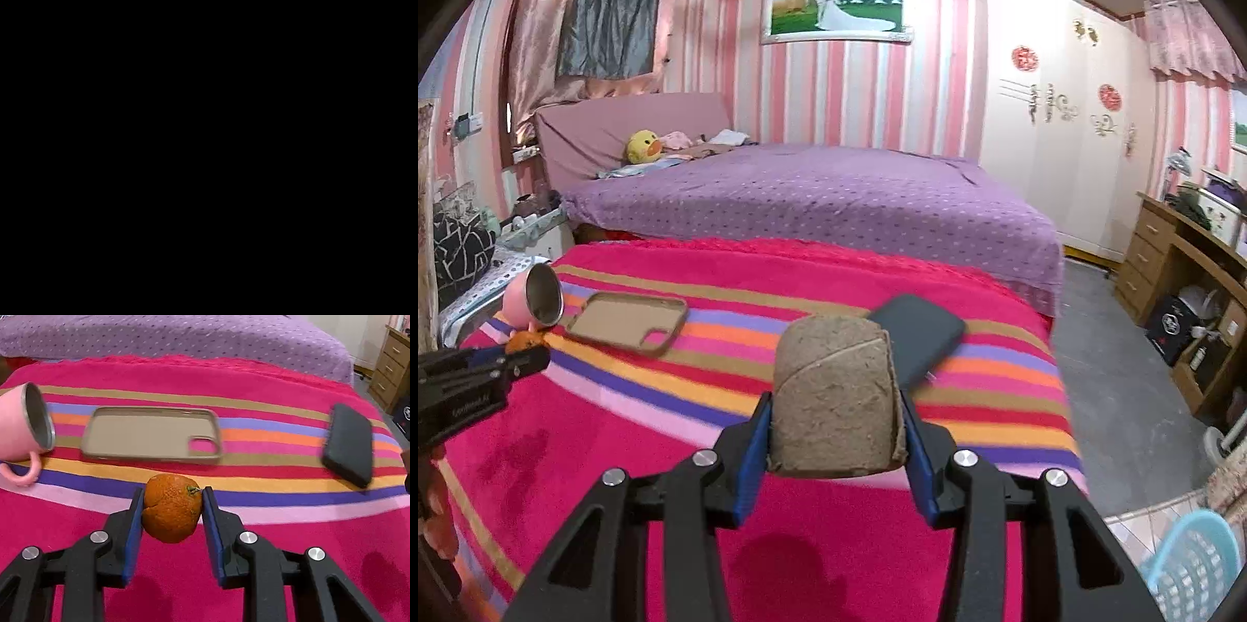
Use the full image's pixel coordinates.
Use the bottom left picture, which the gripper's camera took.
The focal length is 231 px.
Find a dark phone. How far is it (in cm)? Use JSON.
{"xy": [349, 443], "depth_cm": 23.5}
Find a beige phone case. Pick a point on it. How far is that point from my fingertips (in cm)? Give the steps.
Where the fingertips would meet: pixel (172, 498), depth ≈ 13.1 cm
Beige phone case: pixel (152, 434), depth ≈ 25.1 cm
Ahead = object depth - fingertip depth = 25.1 - 13.1 = 12.0 cm
Right of the fingertips ≈ -2.2 cm
Down from the fingertips ≈ -3.9 cm
Distance = √(ahead² + right² + down²) = √(12.0² + (-2.2)² + (-3.9)²) = 12.8 cm
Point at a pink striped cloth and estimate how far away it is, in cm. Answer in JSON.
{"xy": [172, 592], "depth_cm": 13.6}
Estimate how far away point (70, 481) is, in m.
0.202
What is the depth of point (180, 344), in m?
0.856
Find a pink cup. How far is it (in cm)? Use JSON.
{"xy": [18, 430], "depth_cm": 17.8}
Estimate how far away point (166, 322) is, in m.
0.826
